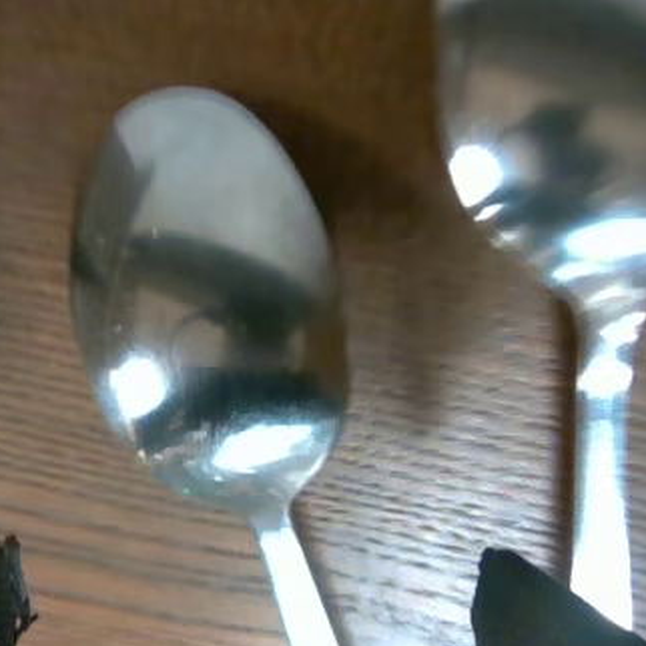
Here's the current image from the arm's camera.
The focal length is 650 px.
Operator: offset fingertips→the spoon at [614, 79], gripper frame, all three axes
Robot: 5.3 cm to the right, 6.7 cm up, 2.7 cm forward
